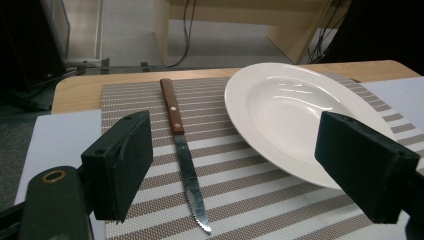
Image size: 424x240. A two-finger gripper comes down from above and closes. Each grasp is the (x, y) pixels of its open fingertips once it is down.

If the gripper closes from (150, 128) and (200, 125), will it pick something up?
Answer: Yes

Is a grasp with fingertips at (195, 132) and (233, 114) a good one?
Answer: No

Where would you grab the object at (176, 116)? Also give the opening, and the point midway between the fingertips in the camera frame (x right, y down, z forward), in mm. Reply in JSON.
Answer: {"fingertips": [[161, 130], [191, 127]], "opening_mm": 36, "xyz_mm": [-42, 10, 254]}

